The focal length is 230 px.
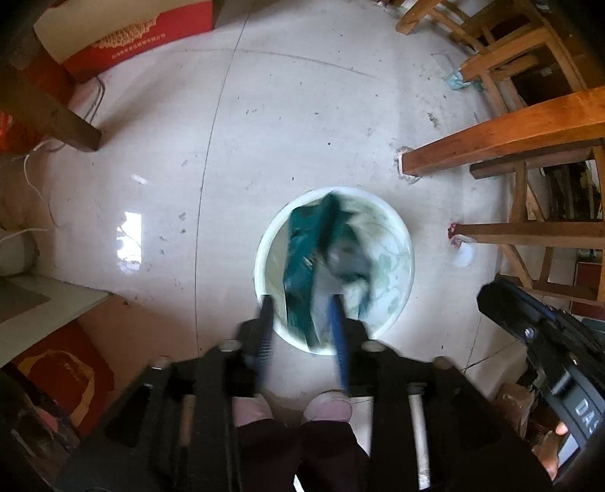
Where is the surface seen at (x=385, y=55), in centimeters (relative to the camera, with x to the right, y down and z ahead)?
(20.3, -46.3, 40.2)

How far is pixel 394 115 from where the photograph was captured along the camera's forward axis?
1.343 feet

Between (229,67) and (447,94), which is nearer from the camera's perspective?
(229,67)

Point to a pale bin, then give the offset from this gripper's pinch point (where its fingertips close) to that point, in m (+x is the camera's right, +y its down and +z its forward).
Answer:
(393, 231), offset (0.102, -0.049, 0.115)

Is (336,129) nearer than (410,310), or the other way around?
(336,129)

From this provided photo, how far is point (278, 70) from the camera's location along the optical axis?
348mm

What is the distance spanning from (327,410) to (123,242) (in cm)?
48.1

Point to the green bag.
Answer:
(306, 242)

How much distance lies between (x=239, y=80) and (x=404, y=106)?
0.350 m

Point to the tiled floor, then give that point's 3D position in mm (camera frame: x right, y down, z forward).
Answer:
[303,114], at (0, -230, 365)

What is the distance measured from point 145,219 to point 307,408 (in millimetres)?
467

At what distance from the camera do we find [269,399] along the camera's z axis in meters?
0.376

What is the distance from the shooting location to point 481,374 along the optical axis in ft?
1.861

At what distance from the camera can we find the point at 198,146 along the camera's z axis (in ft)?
1.071

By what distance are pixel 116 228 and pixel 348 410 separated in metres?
0.551

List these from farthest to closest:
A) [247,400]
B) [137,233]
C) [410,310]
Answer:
1. [410,310]
2. [247,400]
3. [137,233]

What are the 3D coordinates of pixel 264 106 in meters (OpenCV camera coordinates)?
(-0.066, -0.238, 0.348)

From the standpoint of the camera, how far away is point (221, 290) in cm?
34.7

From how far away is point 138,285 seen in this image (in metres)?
0.311

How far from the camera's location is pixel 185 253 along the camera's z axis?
331 millimetres
